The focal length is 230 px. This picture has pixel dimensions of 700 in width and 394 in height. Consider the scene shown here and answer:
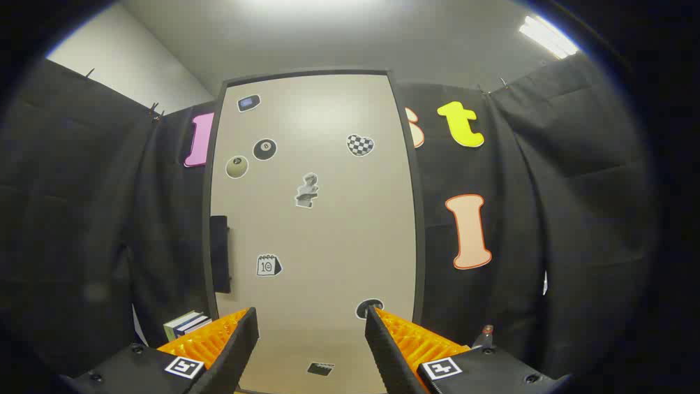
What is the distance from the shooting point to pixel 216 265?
0.31 metres

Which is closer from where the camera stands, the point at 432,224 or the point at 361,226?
the point at 361,226

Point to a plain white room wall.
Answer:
[127, 66]

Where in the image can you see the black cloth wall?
[68,240]

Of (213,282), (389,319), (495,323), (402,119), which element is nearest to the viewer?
(389,319)

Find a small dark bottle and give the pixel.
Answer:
(485, 336)

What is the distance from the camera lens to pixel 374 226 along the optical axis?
0.36 metres

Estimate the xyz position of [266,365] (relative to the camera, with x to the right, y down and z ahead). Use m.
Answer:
(-0.147, 0.365, 0.296)

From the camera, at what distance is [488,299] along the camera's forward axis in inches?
28.56

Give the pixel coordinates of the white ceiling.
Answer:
[424,24]

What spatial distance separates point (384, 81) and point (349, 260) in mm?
405

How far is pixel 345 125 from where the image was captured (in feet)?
1.29

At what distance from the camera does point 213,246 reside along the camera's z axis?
1.035 feet

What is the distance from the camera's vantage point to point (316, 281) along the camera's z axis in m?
0.34

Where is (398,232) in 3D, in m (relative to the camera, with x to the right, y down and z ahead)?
(0.079, 0.062, 0.355)

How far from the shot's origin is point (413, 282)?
338mm

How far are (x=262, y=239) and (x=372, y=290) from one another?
201mm

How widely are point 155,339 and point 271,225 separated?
1093 millimetres

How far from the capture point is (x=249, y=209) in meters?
0.35

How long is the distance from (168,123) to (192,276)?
0.99m
